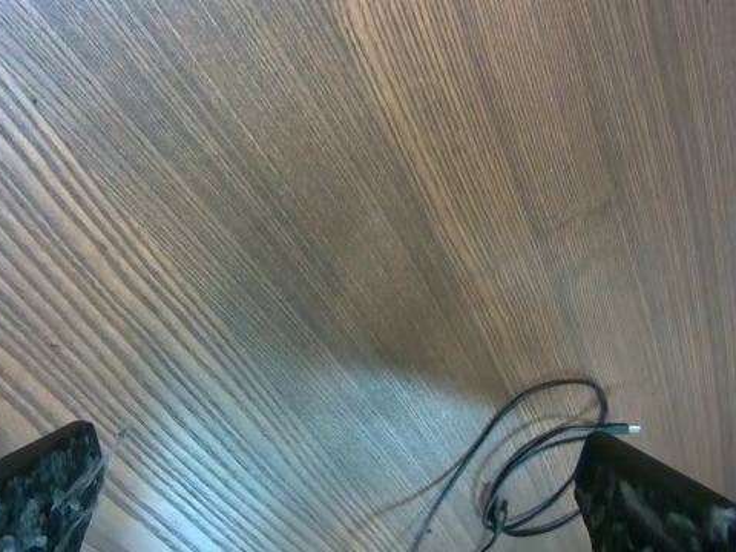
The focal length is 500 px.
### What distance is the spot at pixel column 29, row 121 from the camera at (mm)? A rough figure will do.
roughly 188 mm

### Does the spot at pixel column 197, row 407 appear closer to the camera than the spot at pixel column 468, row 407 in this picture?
yes

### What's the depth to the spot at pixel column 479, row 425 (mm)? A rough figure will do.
roughly 345 mm

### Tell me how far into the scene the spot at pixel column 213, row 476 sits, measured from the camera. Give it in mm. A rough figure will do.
roughly 293 mm

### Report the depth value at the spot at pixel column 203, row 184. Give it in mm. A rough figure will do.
roughly 219 mm

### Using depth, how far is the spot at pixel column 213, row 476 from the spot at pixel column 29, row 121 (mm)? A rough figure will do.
roughly 213 mm

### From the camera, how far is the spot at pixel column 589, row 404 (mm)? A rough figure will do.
roughly 372 mm

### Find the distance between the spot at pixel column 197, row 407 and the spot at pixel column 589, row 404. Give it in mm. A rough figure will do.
roughly 277 mm

